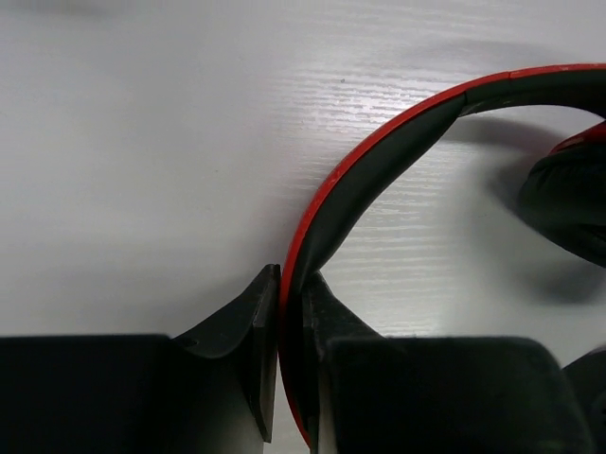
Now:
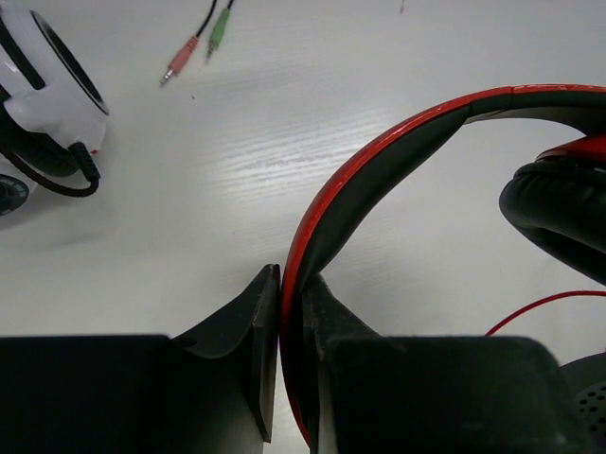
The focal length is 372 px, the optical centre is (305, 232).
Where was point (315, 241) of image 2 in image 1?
moved
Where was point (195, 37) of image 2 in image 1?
out of view
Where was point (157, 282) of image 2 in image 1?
[190, 131]
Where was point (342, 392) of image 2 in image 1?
on the gripper
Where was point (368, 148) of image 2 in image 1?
moved
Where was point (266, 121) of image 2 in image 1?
out of view
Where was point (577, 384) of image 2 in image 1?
moved
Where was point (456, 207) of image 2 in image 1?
out of view
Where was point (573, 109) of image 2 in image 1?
moved
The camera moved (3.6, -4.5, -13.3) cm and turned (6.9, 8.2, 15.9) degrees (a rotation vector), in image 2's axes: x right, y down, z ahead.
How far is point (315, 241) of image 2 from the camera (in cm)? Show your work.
In image 1: it moved, so can't triangulate
Depth by eye ≈ 11.9 cm
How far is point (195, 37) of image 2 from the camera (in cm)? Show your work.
In image 1: out of view, so can't triangulate
Depth by eye ≈ 29.7 cm
